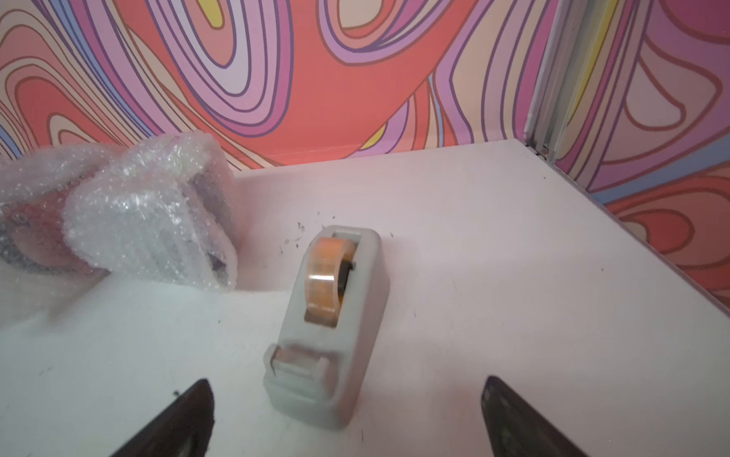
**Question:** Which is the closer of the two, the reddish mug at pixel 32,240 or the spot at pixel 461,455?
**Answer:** spot at pixel 461,455

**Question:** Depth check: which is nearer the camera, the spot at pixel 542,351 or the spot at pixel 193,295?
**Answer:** spot at pixel 542,351

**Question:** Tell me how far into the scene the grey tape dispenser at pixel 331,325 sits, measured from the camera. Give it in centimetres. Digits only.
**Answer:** 17.0

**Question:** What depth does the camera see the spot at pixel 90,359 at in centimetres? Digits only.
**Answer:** 19.6

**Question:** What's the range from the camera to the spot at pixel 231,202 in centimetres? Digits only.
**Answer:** 25.3

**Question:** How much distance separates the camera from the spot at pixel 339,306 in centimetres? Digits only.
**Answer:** 17.2

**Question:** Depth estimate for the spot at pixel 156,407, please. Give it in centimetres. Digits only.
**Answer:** 16.8

